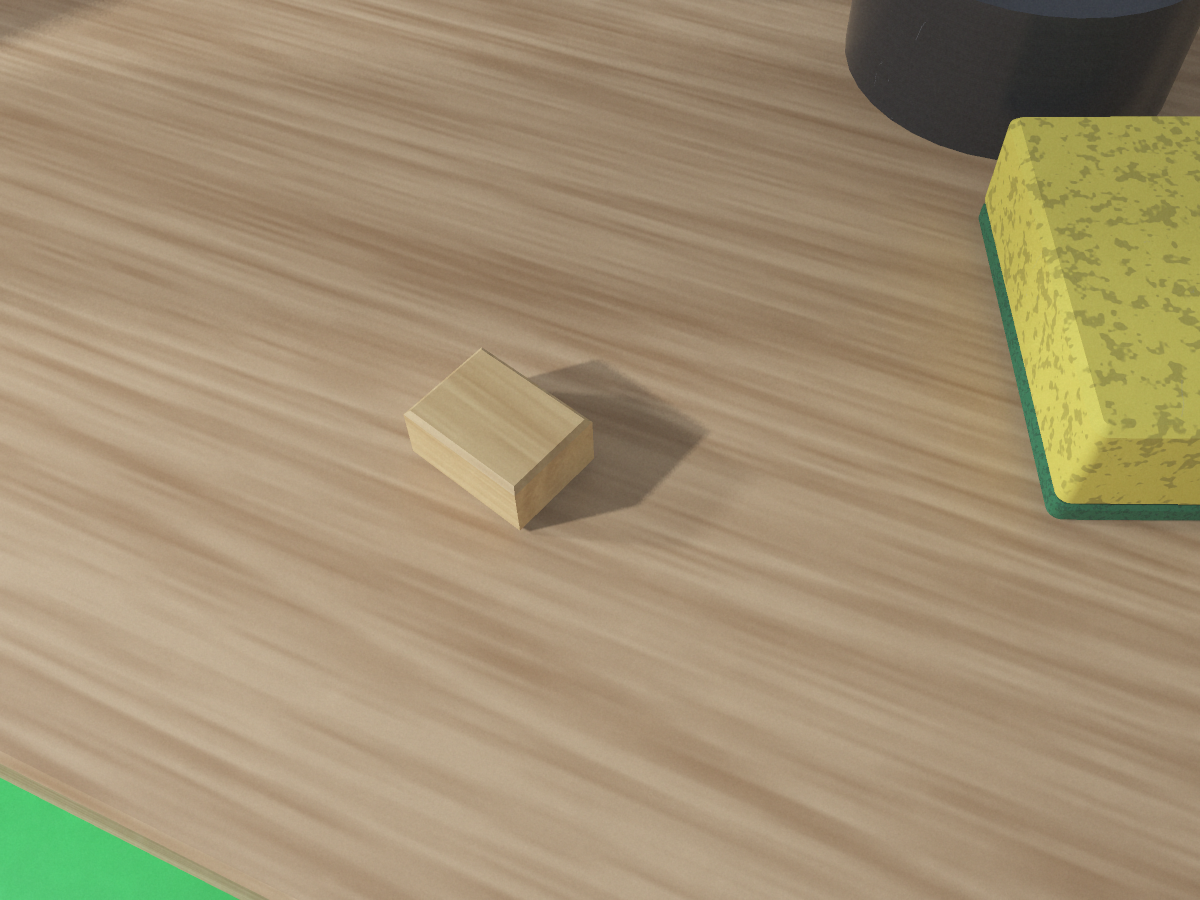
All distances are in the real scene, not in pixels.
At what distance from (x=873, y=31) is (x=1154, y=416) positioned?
15.7 cm

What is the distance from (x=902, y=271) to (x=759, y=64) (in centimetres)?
9.6

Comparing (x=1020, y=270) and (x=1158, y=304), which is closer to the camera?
(x=1158, y=304)

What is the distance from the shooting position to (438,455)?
0.273 metres

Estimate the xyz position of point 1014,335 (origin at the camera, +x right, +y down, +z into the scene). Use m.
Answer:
(0.105, -0.029, 0.294)

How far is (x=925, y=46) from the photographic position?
1.064 feet

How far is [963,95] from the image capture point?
327mm

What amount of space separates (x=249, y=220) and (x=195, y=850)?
0.178 metres

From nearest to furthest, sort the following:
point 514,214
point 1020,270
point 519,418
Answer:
point 519,418 → point 1020,270 → point 514,214

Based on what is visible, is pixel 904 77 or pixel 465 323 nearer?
pixel 465 323

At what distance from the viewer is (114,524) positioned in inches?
10.79

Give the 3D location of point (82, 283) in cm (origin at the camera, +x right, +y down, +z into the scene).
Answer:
(-14.3, -4.6, 31.9)

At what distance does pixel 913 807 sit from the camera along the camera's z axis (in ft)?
0.760

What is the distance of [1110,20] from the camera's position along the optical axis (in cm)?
30.0

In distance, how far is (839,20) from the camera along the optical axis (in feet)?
1.245

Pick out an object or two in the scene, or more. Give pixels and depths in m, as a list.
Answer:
- block (500, 437): 0.265 m

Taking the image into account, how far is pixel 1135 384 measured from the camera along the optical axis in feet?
0.809

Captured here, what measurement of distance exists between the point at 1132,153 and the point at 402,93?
0.694 ft
